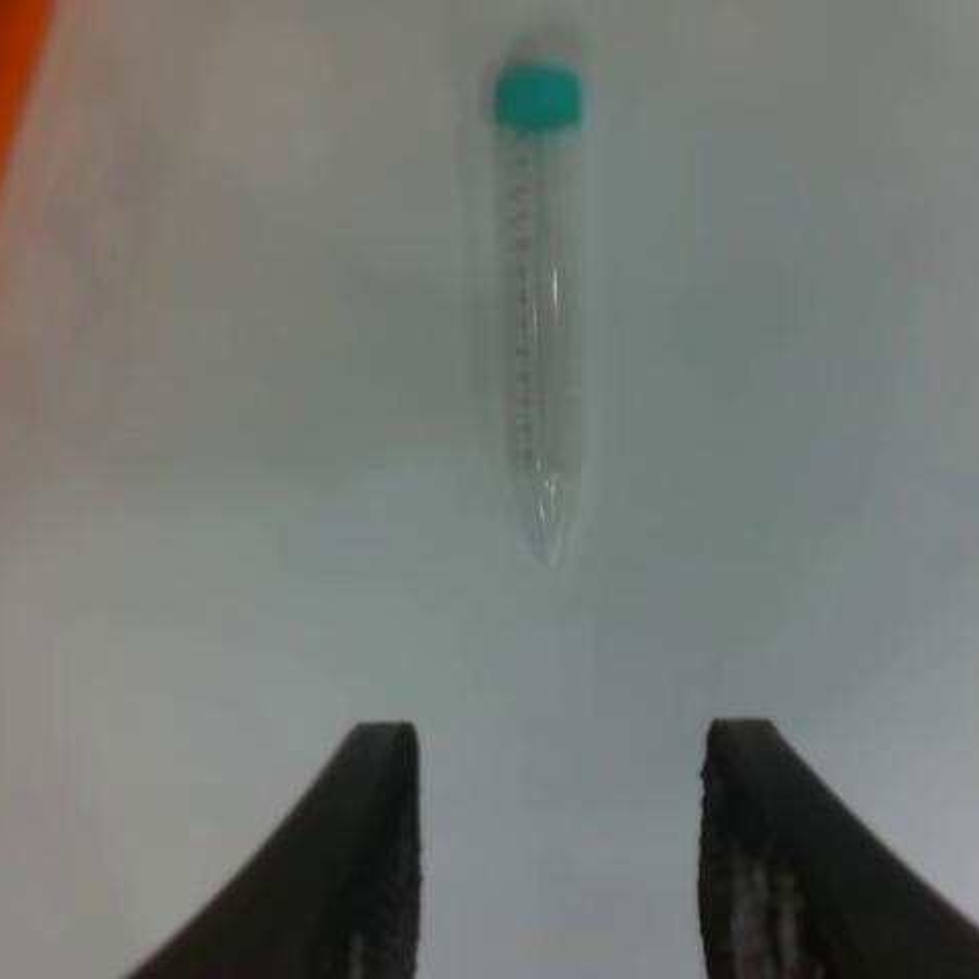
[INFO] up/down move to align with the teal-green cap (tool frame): Up 4.5 centimeters.
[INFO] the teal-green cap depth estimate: 30.3 centimeters.
